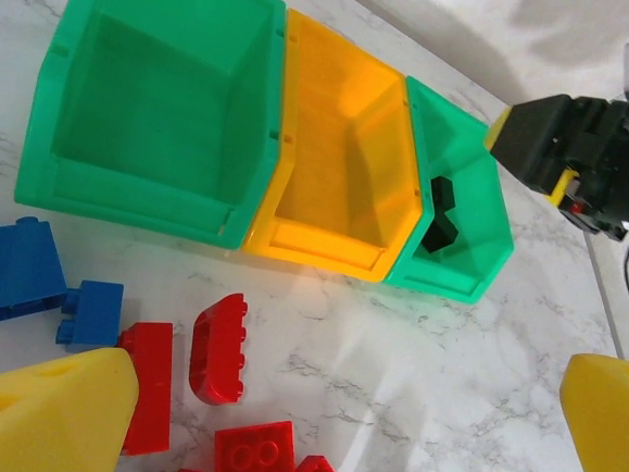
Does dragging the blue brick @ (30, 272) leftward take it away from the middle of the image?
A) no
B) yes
B
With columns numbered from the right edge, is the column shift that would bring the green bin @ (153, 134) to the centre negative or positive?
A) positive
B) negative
B
